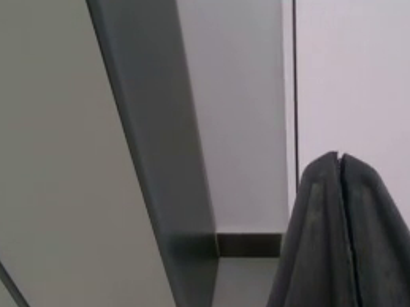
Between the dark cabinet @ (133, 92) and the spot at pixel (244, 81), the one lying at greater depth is the spot at pixel (244, 81).
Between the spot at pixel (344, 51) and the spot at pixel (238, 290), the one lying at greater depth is the spot at pixel (238, 290).
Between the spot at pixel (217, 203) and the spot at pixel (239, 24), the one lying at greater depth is the spot at pixel (217, 203).
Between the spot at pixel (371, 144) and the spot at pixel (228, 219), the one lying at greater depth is the spot at pixel (228, 219).
